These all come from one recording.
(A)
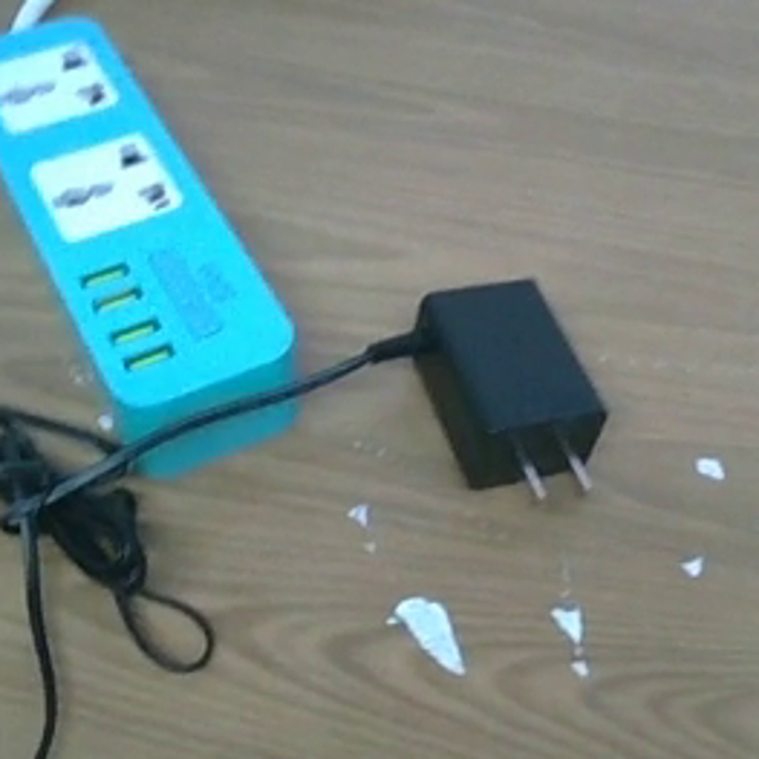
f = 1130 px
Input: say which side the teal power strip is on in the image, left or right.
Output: Left
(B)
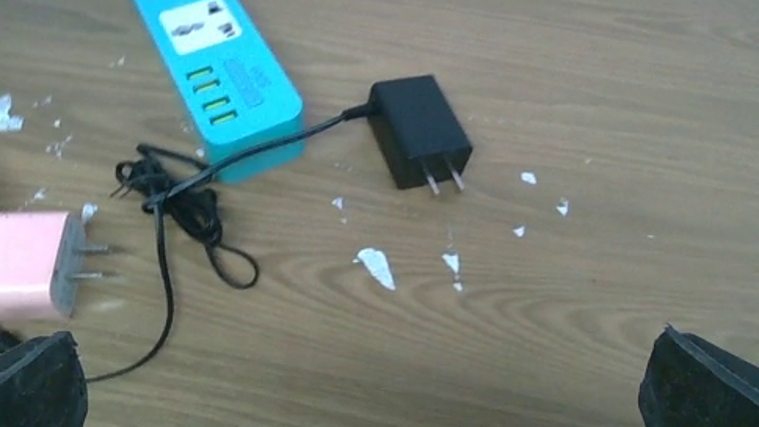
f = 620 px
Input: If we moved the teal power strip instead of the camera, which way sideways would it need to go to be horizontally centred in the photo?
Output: Right
